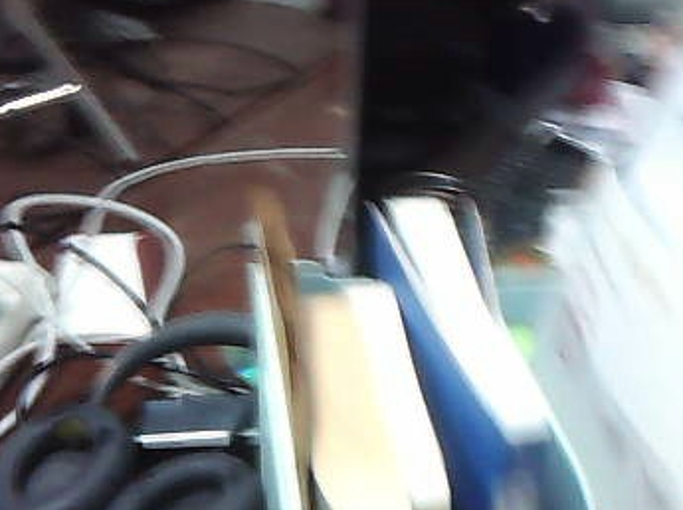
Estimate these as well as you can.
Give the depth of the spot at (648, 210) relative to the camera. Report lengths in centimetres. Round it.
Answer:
Roughly 38 cm from the viewpoint.
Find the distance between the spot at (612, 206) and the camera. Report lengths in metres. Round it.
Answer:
Roughly 0.40 m from the viewpoint.
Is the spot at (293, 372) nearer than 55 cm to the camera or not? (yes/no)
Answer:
Yes
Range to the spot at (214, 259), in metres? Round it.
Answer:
Somewhere near 0.83 m.
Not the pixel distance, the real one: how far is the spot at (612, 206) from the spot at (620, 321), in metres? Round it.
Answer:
~0.06 m
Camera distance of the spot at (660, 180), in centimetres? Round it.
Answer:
Around 38 cm.
